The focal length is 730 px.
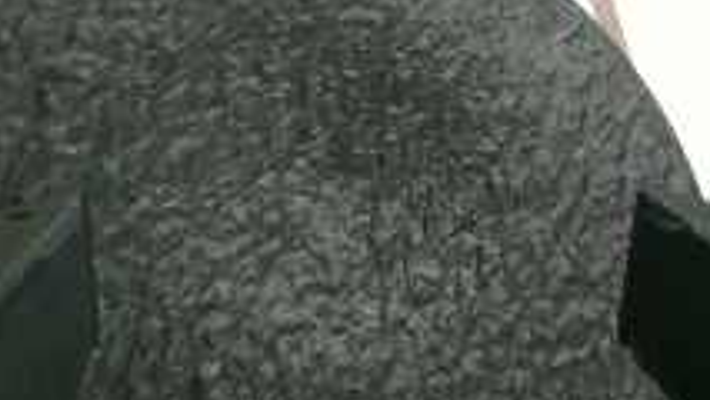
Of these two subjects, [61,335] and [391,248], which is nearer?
[61,335]

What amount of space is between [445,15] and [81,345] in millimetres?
166

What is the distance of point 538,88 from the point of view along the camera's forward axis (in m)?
0.221

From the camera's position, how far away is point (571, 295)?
7.47 inches

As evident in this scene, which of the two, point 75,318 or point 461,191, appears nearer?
point 75,318

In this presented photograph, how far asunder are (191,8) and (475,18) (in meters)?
0.089

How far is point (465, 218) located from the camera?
0.636ft

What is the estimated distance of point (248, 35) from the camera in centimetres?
19.4

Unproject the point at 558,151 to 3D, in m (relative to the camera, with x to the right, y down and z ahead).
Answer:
(0.058, -0.014, 0.213)

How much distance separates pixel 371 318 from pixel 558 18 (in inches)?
4.75

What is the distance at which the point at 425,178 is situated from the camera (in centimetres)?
19.5

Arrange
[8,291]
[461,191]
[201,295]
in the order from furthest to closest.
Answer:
[461,191] → [201,295] → [8,291]

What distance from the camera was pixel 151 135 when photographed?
6.59 inches

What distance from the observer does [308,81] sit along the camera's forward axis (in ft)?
0.641

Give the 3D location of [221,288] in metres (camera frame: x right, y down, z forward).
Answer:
(-0.029, 0.019, 0.157)

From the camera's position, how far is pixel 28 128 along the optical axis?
152 mm

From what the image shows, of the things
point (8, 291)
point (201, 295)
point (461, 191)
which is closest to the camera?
point (8, 291)

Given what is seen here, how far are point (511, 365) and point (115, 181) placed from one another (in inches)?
3.98

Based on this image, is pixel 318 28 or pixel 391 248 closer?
pixel 391 248

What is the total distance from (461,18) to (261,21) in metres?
0.065

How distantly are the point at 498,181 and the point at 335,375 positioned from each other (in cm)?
7.7

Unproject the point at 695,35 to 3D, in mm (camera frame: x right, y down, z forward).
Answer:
(133, -65, 292)

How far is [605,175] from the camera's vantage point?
212 millimetres
